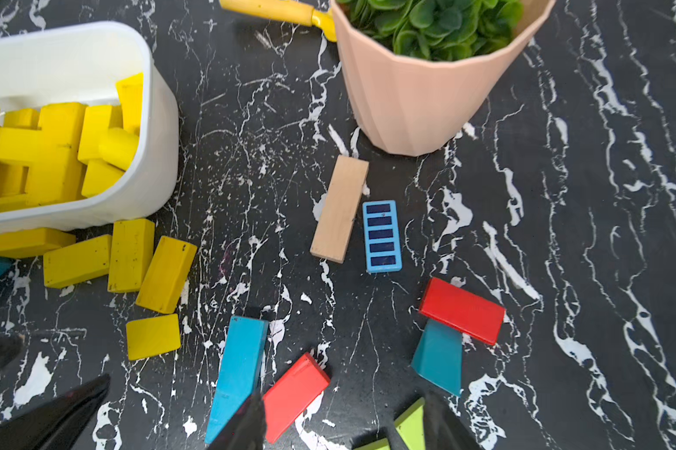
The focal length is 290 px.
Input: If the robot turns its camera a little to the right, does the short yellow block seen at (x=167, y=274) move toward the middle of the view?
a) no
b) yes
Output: a
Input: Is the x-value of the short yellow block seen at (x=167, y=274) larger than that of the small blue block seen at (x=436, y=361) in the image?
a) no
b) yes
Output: a
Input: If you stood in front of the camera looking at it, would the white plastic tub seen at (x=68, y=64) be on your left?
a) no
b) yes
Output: a
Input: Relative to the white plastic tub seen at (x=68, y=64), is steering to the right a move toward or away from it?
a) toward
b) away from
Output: b
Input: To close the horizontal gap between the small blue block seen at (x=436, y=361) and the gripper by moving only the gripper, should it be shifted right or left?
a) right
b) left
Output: a
